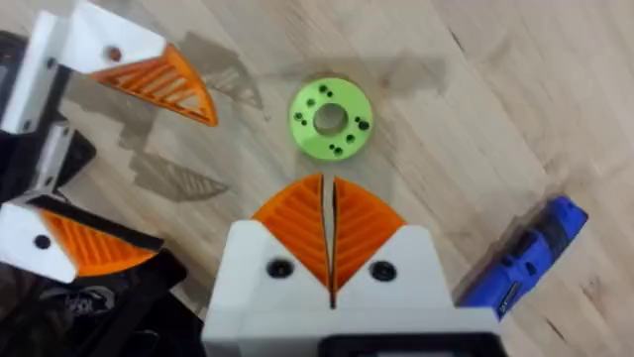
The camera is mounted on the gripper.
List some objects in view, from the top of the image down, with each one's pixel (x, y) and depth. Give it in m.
1. green round disc: [355, 128], 0.386 m
2. blue electric screwdriver: [519, 269], 0.418 m

